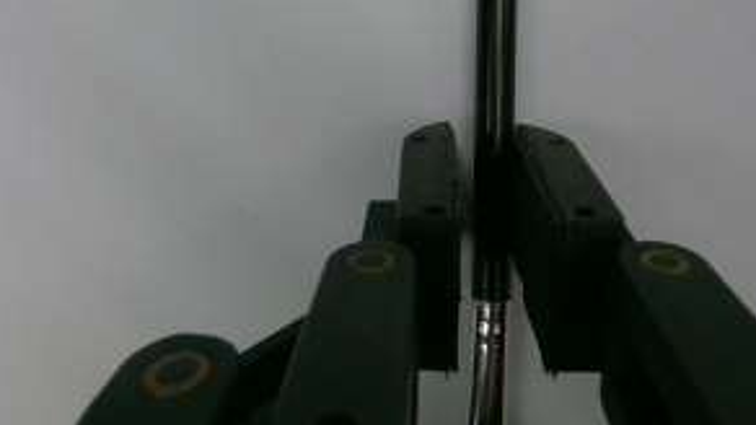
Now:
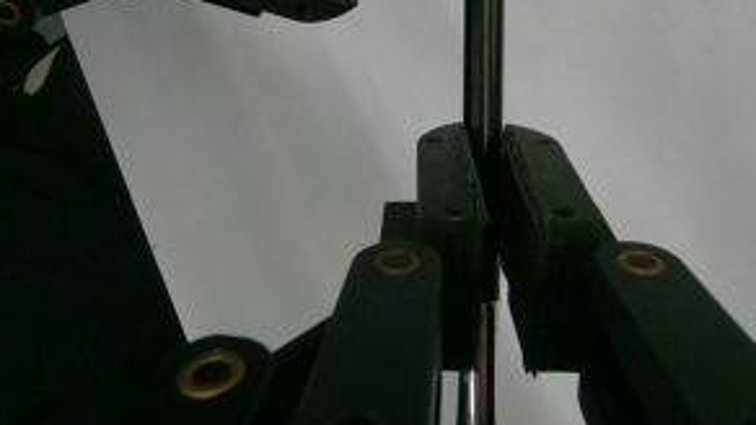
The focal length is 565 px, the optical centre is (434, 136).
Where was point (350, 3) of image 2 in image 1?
moved
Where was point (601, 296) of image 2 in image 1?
on the gripper
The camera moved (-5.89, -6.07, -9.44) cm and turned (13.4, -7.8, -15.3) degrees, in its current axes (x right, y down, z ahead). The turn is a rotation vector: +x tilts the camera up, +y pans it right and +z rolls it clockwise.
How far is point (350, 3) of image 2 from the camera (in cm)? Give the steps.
In image 1: it moved, so can't triangulate
Depth by eye ≈ 13.8 cm
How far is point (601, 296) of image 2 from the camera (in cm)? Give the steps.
In image 1: it moves with the camera, so can't triangulate
Depth by eye ≈ 6.7 cm
